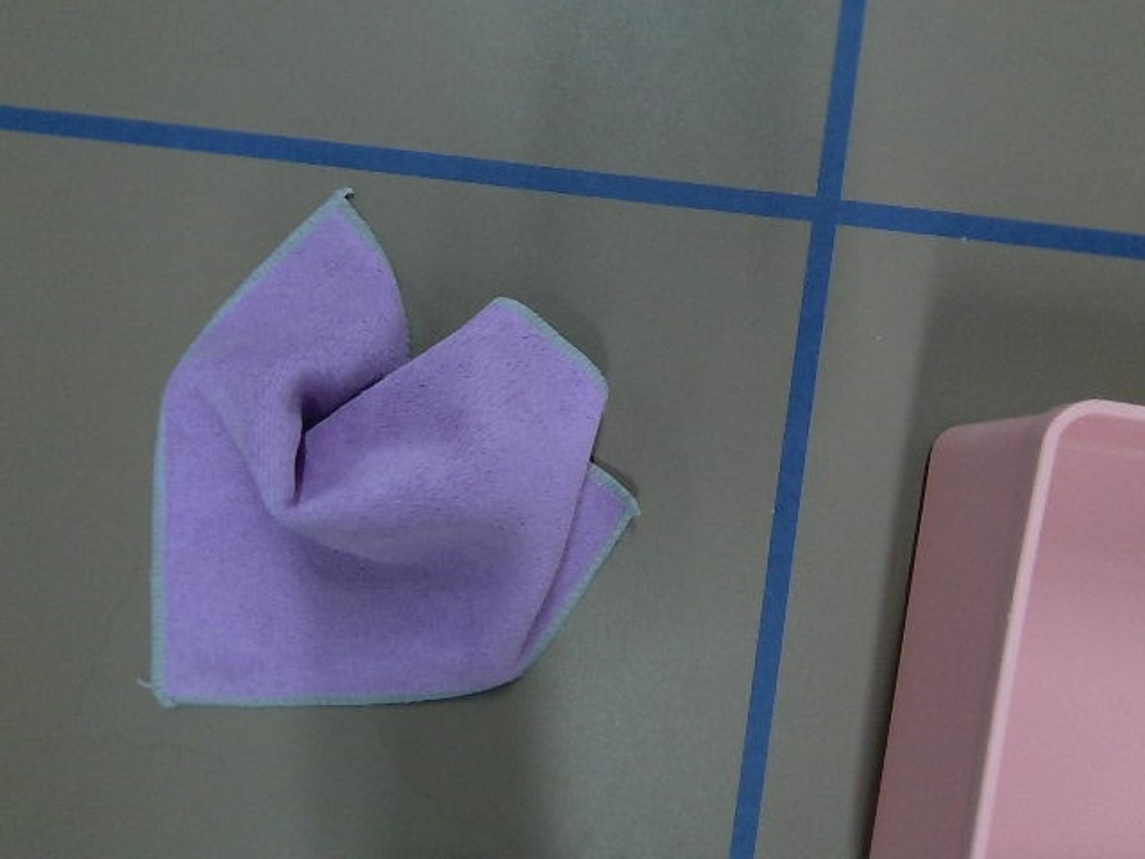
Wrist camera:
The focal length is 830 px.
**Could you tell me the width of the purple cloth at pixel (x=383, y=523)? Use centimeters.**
About 18.3cm

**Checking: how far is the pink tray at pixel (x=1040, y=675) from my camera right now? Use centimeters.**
About 33.6cm

